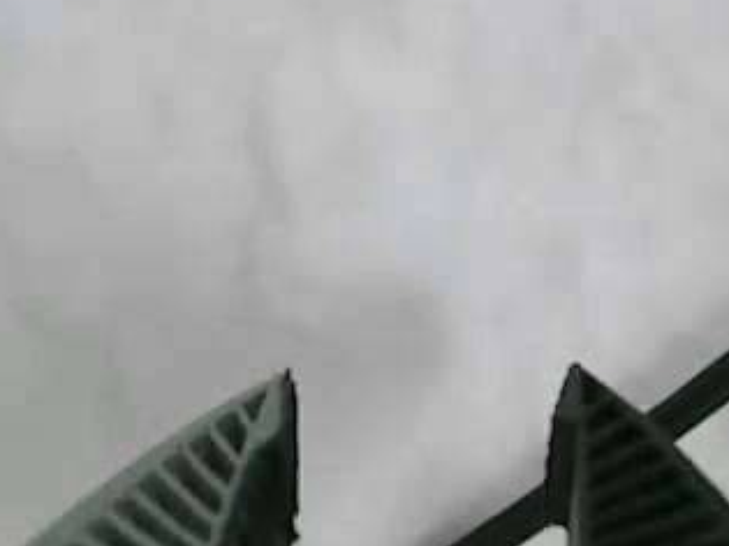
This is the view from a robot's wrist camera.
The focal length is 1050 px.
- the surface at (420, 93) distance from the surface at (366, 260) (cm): 2.2
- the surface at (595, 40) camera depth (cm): 12.7
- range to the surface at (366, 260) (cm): 13.4
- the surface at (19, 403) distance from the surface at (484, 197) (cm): 6.8
